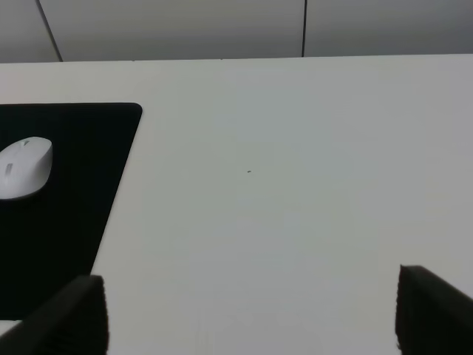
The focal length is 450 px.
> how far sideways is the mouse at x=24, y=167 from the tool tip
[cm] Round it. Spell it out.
Left by twenty-two centimetres
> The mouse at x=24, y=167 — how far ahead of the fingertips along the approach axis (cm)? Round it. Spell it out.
Thirty-seven centimetres
